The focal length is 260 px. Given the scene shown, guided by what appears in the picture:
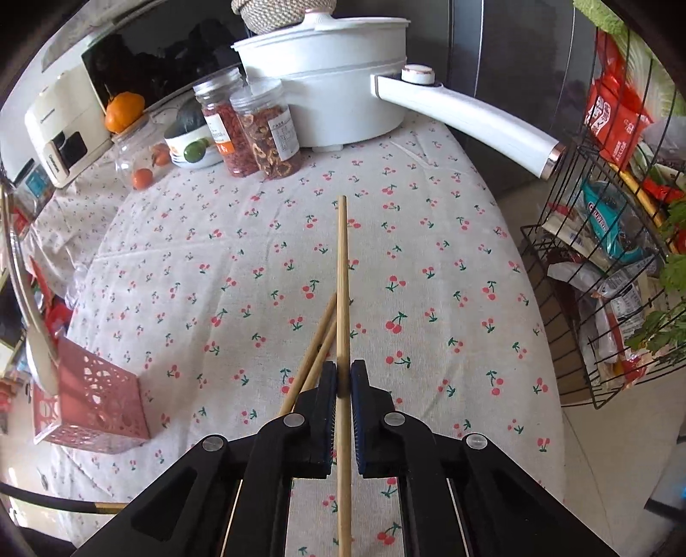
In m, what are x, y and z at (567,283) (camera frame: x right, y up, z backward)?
(0.314, 0.026, -0.276)

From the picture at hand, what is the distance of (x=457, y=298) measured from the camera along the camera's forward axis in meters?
0.196

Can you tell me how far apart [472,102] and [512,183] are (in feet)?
2.030

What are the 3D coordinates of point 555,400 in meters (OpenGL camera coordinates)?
(0.162, -0.076, -0.146)

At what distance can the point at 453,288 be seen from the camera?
20.1 cm

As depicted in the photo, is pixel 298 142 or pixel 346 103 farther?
pixel 298 142

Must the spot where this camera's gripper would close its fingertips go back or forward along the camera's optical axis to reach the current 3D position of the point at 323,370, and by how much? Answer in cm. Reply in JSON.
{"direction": "back", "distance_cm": 2.8}

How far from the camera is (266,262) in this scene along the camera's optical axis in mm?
236

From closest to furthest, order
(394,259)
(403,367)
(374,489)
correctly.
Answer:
(374,489) < (403,367) < (394,259)

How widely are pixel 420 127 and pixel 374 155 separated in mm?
111

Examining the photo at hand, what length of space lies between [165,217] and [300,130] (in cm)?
21.6

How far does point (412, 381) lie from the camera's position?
6.77 inches

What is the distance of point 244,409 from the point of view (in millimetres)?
174

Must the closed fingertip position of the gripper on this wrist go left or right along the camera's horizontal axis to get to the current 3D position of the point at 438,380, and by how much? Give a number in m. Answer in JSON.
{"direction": "right", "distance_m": 0.063}

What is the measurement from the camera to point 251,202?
27.6 cm

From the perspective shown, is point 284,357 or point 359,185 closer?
point 284,357

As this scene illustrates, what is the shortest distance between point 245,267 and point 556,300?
405 mm

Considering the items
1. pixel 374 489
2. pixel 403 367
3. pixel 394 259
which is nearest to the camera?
pixel 374 489

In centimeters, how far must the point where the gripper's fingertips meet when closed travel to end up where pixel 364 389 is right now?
3.1

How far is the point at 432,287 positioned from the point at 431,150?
0.212 m

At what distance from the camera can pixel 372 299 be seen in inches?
8.10

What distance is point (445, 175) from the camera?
0.883 ft

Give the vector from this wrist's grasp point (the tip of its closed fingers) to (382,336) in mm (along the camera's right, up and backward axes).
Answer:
(26, 11, -61)

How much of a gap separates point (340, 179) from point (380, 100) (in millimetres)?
116

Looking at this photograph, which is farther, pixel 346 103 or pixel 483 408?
pixel 346 103

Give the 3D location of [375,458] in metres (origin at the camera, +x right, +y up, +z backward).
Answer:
(0.009, -0.046, -0.068)

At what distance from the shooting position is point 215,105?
0.694ft
